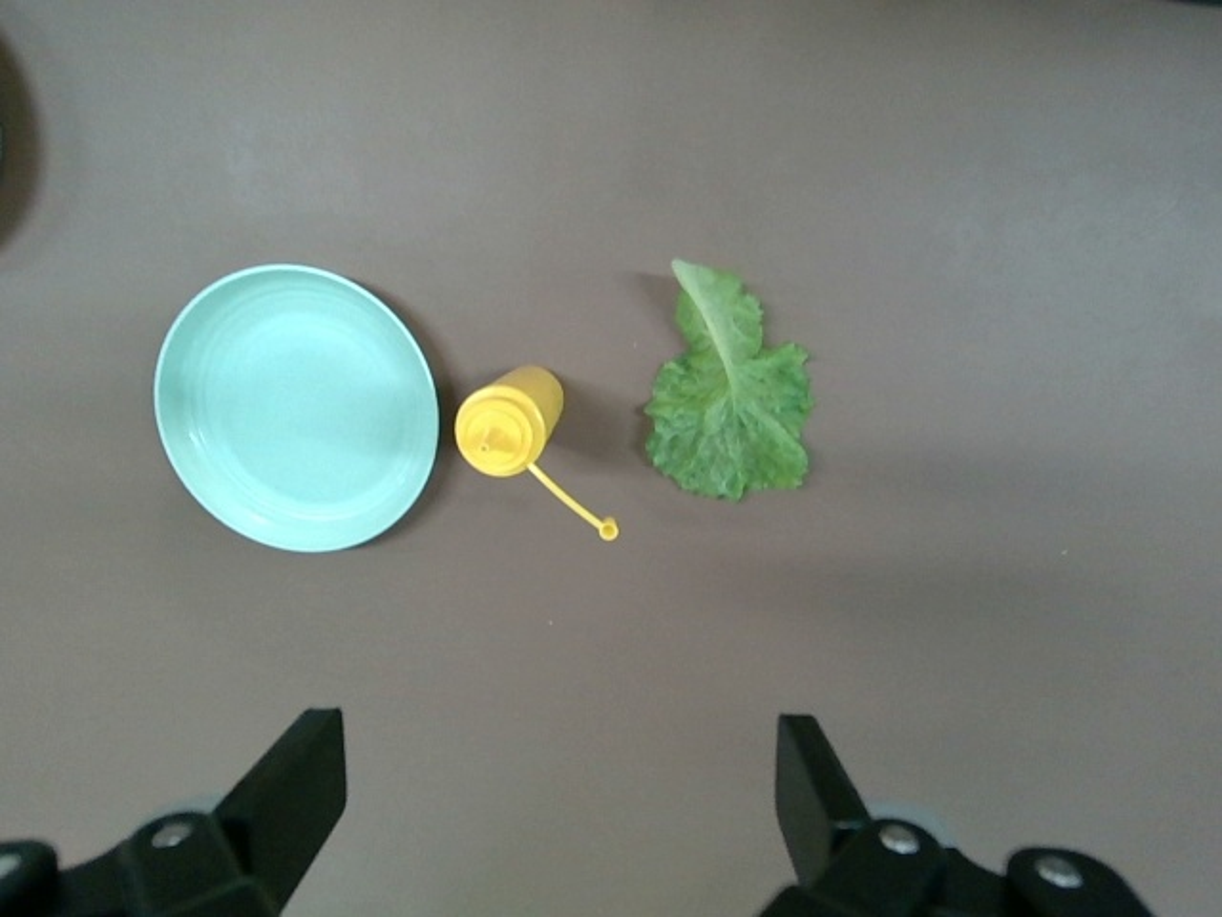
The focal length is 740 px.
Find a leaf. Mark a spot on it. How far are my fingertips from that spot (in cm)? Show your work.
Where the fingertips would meet: at (567, 730), depth ≈ 16.4 cm
Leaf: at (732, 402), depth ≈ 49.8 cm
Forward = object depth - fingertip depth = 49.8 - 16.4 = 33.4 cm
Right of the fingertips ≈ 8.9 cm
Down from the fingertips ≈ -10.0 cm
Distance = √(forward² + right² + down²) = √(33.4² + 8.9² + (-10.0)²) = 36.0 cm
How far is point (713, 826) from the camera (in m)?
0.598
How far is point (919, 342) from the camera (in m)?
0.505
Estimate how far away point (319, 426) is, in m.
0.525
